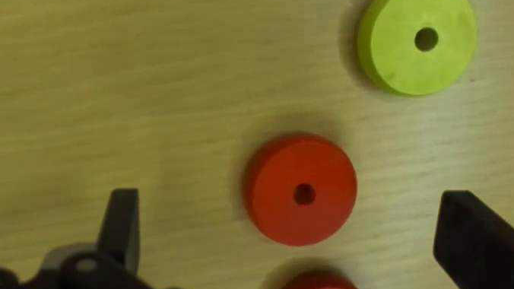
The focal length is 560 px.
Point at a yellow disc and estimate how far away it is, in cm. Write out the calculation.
Pixel: (417, 29)
Opposite edges: (358, 37), (477, 37)
Span in the image = 477 - 358 = 119 px
Actual span ≈ 3.7 cm
Distance = focal length * actual span / span in the image = 560 * 3.7 / 119 = 17.4 cm
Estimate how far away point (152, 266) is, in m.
0.19
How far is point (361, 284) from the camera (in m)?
0.20
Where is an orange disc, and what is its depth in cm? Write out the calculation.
Pixel: (299, 177)
Opposite edges: (244, 190), (356, 190)
Span in the image = 356 - 244 = 112 px
Actual span ≈ 3.7 cm
Distance = focal length * actual span / span in the image = 560 * 3.7 / 112 = 18.5 cm
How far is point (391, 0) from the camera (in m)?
0.17
